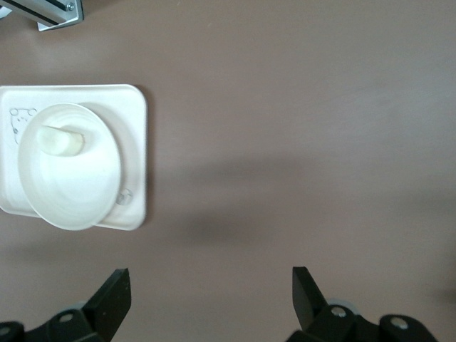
Which direction and how far sideways to align the fingertips with the plate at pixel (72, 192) in centimetres? 24.7 centimeters to the left
Determine the axial distance between the fingertips and the plate. Measure in centimetres. 29.3 centimeters
